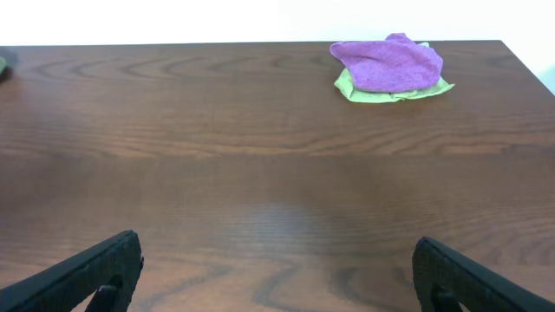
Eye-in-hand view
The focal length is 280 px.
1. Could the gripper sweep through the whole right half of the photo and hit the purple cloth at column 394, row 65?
Yes.
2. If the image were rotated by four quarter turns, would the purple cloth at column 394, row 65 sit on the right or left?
Right.
